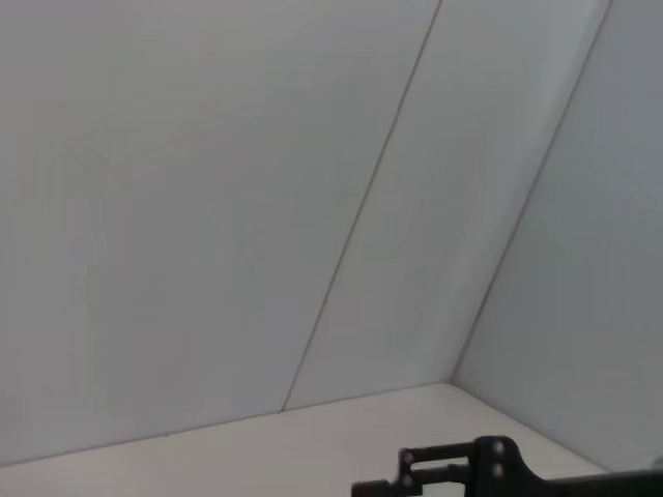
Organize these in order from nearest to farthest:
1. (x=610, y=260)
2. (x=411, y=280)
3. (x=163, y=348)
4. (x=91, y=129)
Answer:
(x=91, y=129)
(x=163, y=348)
(x=411, y=280)
(x=610, y=260)

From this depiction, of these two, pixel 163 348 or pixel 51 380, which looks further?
pixel 163 348

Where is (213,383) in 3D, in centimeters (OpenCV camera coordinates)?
(-8.7, 10.4, 49.5)

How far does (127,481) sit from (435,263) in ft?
1.38

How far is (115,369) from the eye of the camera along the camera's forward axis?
0.41m

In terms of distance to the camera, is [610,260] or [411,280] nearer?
[411,280]

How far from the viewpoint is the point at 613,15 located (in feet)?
2.66

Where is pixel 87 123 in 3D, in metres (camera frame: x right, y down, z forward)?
(-0.123, -0.066, 0.329)

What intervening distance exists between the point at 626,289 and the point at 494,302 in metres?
0.17

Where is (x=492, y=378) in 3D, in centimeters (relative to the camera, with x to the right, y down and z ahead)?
(22.8, 17.3, 86.3)

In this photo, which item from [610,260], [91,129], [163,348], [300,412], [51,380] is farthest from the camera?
[610,260]

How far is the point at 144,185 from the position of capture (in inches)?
14.63

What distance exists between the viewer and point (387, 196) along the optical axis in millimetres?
582

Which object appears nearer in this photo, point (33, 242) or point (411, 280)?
point (33, 242)

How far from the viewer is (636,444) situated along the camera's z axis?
0.75m

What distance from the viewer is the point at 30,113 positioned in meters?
0.30

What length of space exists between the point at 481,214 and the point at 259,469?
42.2 cm

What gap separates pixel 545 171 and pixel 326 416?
0.46m

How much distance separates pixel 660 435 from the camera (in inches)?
29.03

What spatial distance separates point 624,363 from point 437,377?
0.23 metres

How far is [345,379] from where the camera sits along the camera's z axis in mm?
660

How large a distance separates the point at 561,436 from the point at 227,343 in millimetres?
515

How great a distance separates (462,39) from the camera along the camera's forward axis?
57.6 centimetres
